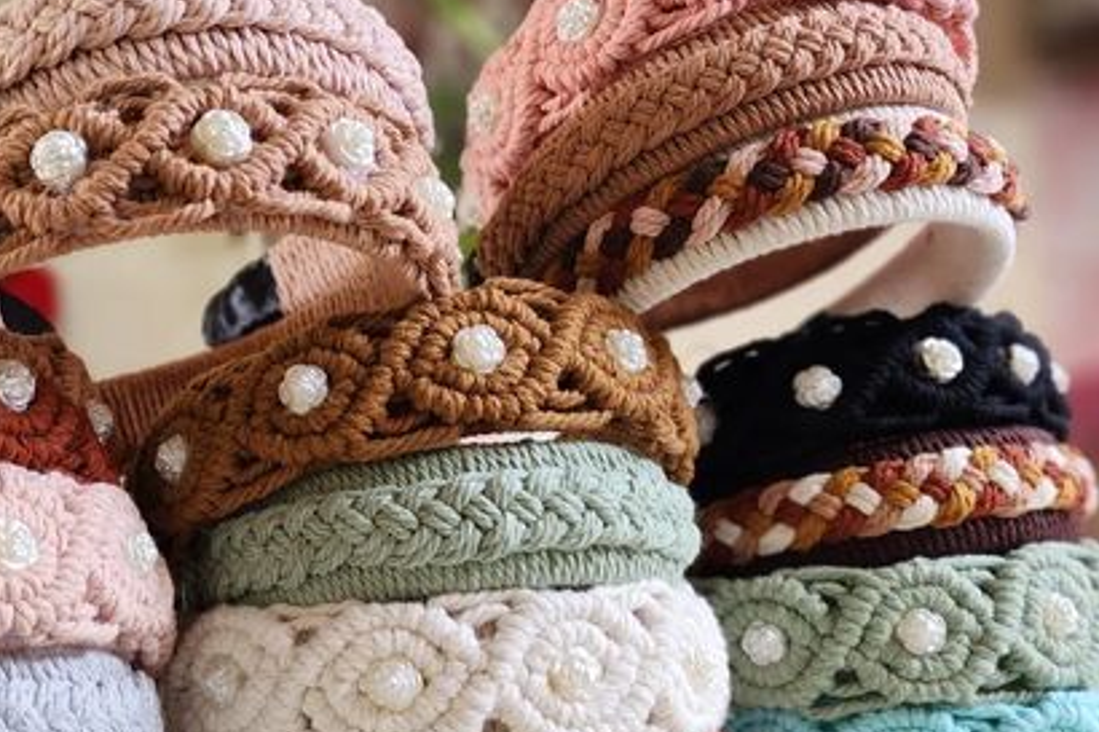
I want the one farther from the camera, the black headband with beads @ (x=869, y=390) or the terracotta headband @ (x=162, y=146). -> black headband with beads
